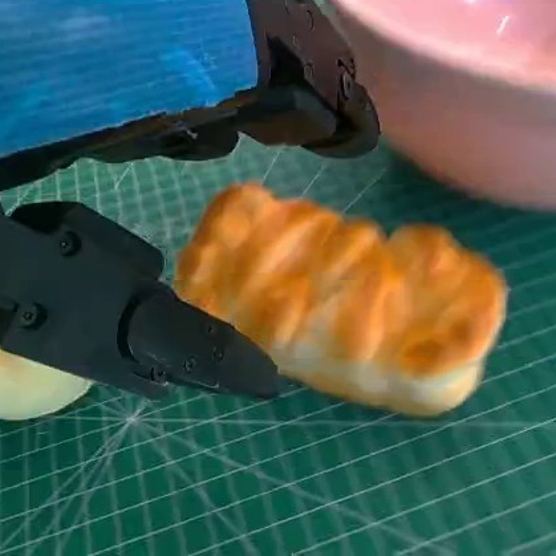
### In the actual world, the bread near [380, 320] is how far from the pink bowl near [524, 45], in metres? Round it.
0.19 m

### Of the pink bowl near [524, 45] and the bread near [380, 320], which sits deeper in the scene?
the pink bowl

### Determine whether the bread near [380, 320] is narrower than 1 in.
no

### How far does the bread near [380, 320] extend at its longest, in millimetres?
115 mm

